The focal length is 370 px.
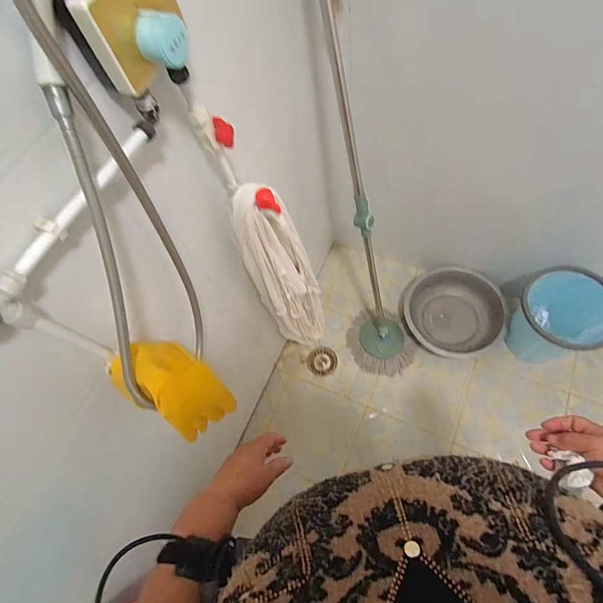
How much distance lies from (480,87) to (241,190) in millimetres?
967

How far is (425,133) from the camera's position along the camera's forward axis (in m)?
1.263

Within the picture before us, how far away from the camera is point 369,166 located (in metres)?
1.363

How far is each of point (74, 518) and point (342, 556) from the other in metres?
0.661

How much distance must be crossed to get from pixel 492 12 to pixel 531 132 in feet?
1.191

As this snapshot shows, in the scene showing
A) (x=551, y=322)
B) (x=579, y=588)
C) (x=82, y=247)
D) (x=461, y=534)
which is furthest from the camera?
(x=551, y=322)

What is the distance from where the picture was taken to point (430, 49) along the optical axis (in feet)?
3.562

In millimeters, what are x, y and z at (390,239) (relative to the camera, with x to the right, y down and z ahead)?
(359, -251, 1485)

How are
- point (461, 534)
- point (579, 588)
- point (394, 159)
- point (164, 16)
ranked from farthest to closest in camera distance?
point (394, 159)
point (164, 16)
point (461, 534)
point (579, 588)

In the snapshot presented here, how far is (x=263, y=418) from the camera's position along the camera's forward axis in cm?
128.1

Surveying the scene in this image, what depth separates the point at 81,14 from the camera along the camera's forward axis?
1.135 ft

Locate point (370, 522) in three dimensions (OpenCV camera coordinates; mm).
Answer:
(47, 150, 251)

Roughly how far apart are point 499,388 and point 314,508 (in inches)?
45.81

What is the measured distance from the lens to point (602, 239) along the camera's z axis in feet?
3.903

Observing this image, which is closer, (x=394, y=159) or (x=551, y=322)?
(x=551, y=322)

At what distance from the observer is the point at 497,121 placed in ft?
3.939

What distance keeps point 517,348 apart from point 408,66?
987 mm

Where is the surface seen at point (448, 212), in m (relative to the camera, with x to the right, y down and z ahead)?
(0.557, -0.336, 1.393)

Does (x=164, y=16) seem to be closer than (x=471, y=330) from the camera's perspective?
Yes

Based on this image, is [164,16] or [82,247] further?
[82,247]

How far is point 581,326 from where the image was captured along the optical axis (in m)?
1.109

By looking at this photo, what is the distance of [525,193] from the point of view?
1264mm

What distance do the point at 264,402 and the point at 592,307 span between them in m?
1.068
